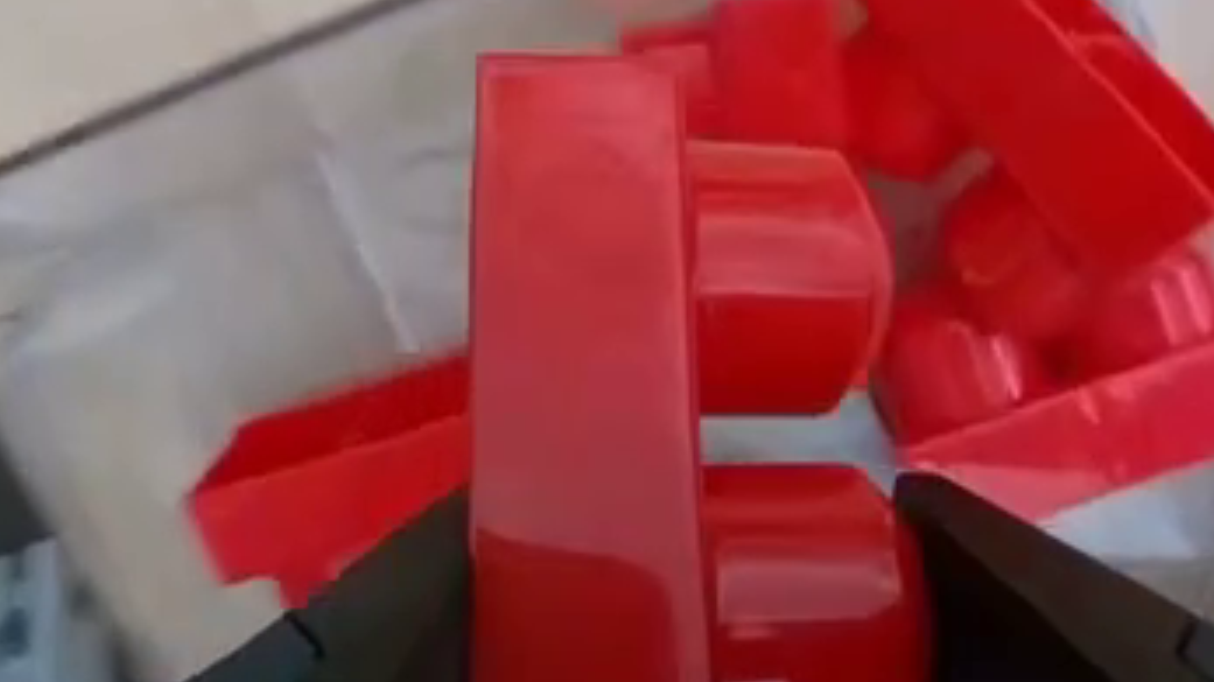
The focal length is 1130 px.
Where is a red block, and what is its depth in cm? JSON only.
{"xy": [1096, 134], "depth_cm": 16.6}
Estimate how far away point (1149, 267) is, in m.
0.167
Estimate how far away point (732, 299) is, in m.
0.098
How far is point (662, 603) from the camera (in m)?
0.085
